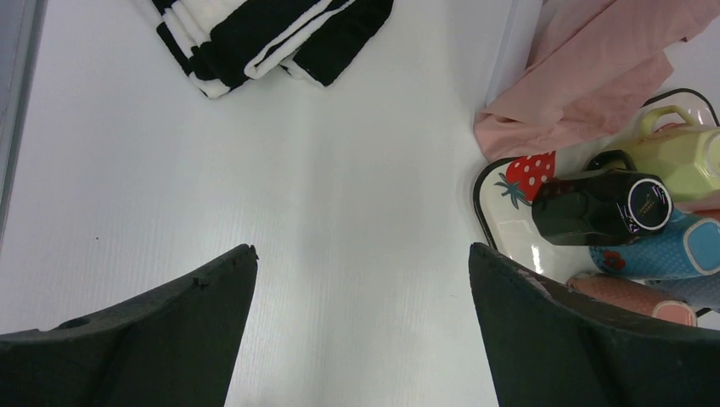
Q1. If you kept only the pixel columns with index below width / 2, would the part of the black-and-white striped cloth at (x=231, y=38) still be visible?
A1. Yes

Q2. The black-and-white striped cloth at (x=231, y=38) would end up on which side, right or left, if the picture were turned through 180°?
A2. Right

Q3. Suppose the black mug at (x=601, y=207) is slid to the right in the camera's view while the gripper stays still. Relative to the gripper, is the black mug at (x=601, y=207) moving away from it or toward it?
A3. Away from it

